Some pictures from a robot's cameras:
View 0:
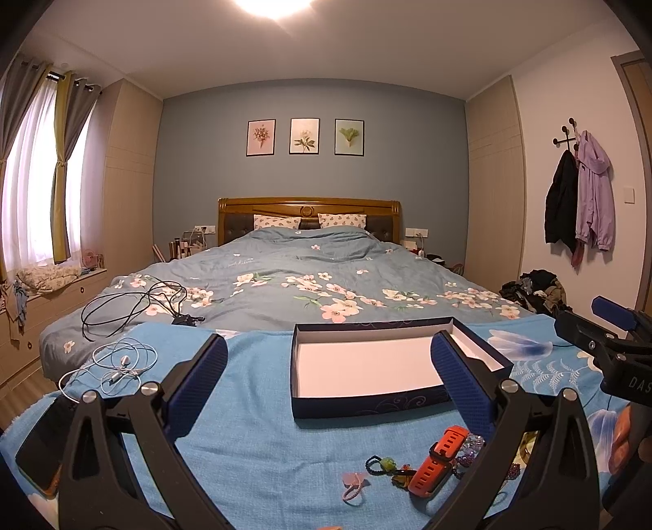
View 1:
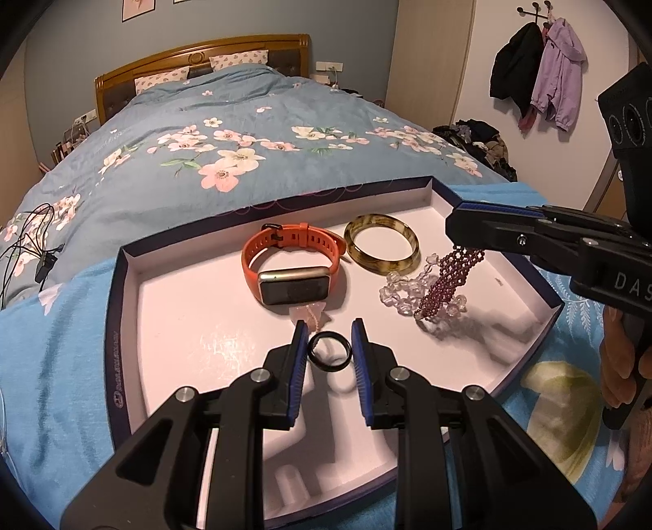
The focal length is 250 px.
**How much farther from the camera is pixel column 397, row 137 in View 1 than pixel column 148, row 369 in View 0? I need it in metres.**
0.42

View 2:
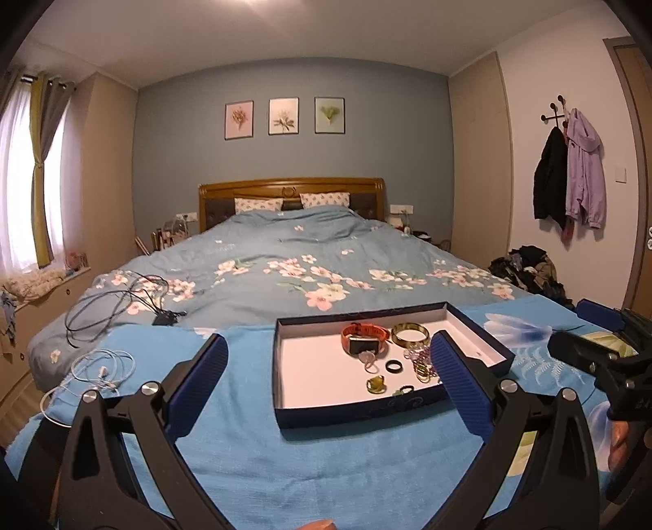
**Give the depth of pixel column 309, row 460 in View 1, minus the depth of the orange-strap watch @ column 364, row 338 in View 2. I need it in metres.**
-0.23

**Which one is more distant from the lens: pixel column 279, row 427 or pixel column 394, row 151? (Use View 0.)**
pixel column 394, row 151

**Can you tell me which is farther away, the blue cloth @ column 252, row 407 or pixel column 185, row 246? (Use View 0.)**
pixel column 185, row 246

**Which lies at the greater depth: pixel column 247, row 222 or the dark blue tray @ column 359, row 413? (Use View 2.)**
pixel column 247, row 222

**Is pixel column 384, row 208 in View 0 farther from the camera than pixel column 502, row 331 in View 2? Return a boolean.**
true

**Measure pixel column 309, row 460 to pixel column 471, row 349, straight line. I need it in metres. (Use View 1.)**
0.12

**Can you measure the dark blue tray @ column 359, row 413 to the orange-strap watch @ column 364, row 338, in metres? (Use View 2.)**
0.12

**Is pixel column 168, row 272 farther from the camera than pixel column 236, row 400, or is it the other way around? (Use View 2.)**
pixel column 168, row 272

